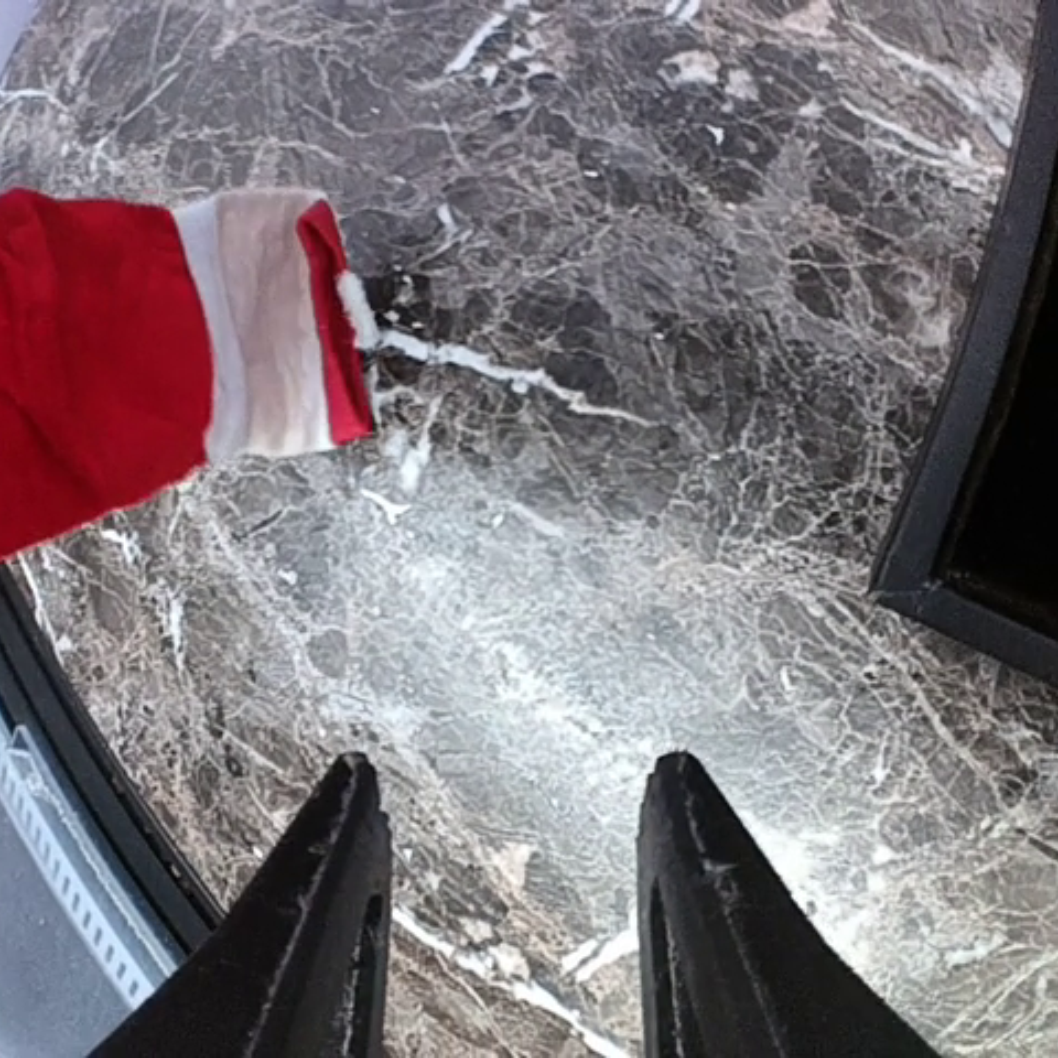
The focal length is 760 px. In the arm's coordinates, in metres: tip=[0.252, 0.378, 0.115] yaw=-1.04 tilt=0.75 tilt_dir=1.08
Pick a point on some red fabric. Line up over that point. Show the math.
Red fabric: pixel (18, 358)
Spot straight below the gripper: (713, 663)
Gap right in the image ~ -0.106 m
Gap up in the image ~ 0.064 m
Image right, in the arm's axes = (cos(yaw), sin(yaw)) = (cos(-1.04), sin(-1.04)) = (0.506, -0.862)
Image up, in the arm's axes = (-sin(yaw), cos(yaw)) = (0.862, 0.506)
Move = gap right * image right + gap up * image up = -0.106 * (0.506, -0.862) + 0.064 * (0.862, 0.506) = (0.002, 0.124) m
Target = tip + move = (0.252, 0.378) + (0.002, 0.124) = (0.254, 0.502) m
Length of the move = sqrt(0.002**2 + 0.124**2) = 0.124 m
Lined up before the move (within 0.02 m)? 0.124 >= 0.02, so no
